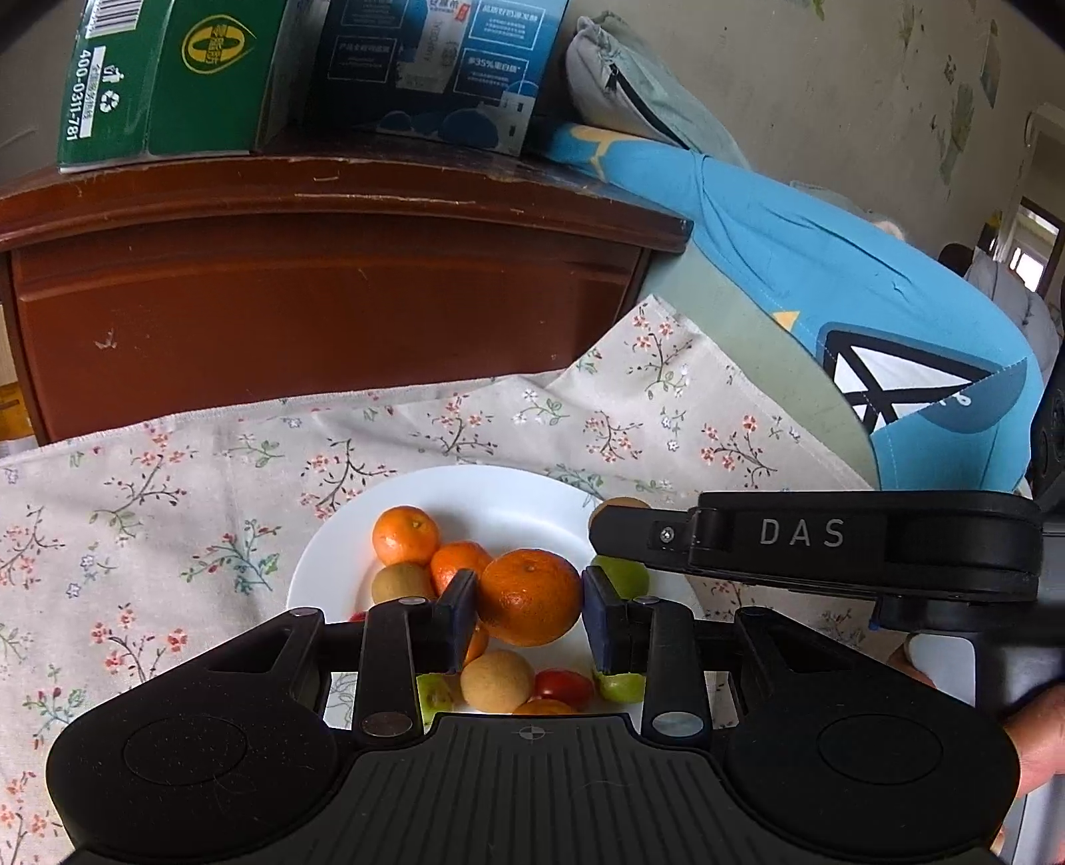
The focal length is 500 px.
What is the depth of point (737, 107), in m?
0.715
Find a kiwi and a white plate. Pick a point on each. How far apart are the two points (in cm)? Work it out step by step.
Kiwi: at (397, 581), depth ~ 20.2 cm
White plate: at (504, 509), depth ~ 28.2 cm
Gap in the image plane ~ 4.7 cm
Depth gap = 28.2 - 20.2 = 8.0 cm
Total distance = sqrt(gap in the image plane**2 + depth gap**2) = sqrt(4.7**2 + 8.0**2) = 9.3 cm
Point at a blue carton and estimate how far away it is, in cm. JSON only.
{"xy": [445, 70], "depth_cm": 36.8}
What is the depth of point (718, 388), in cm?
33.5
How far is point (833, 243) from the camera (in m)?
0.255
